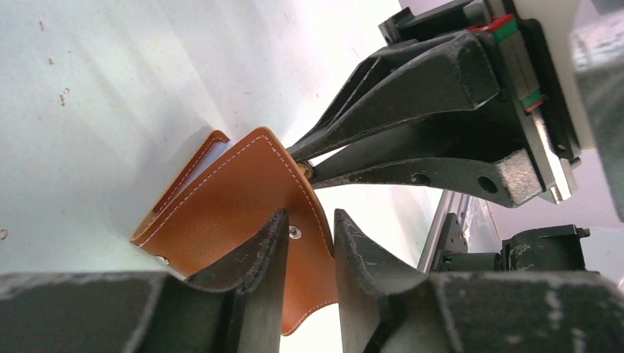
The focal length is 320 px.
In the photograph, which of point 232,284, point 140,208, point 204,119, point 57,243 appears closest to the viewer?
point 232,284

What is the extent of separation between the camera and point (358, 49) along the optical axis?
0.343 m

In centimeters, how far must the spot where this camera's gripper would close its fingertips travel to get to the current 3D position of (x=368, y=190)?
16.5

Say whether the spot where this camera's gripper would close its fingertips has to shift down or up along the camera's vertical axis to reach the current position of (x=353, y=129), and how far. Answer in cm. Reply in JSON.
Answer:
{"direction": "up", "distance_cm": 4.0}

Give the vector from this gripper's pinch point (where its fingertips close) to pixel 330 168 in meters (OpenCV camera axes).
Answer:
(0.011, -0.023, 0.029)

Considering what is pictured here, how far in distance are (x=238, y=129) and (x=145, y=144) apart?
0.194 feet

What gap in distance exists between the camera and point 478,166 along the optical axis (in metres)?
0.115

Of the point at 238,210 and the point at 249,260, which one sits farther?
the point at 238,210

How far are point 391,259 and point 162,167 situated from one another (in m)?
0.124

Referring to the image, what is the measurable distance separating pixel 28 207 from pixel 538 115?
185 millimetres

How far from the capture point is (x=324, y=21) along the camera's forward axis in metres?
0.300

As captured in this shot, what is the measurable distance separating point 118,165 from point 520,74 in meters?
0.162

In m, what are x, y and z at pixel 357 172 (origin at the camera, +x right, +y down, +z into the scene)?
(0.023, -0.003, 0.162)

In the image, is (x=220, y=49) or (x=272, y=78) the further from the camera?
(x=272, y=78)

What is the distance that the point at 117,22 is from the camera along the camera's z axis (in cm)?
15.4

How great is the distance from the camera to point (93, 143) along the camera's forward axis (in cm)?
13.7

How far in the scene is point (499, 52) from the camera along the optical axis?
0.093m

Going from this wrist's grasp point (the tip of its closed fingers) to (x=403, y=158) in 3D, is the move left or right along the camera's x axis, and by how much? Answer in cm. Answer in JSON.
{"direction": "right", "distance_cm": 4.2}

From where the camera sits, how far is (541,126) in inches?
4.16

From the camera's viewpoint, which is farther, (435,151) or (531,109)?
(435,151)

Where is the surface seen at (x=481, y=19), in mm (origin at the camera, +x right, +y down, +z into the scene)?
(54, -51, 101)

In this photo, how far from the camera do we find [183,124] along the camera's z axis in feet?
0.561

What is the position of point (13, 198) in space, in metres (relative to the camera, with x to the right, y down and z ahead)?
(-0.110, 0.008, 0.115)

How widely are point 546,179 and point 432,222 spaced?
31.9 centimetres

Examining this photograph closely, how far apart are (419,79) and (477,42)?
21 mm

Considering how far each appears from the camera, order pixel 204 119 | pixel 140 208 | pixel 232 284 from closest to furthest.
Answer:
1. pixel 232 284
2. pixel 140 208
3. pixel 204 119

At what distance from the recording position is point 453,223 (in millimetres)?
443
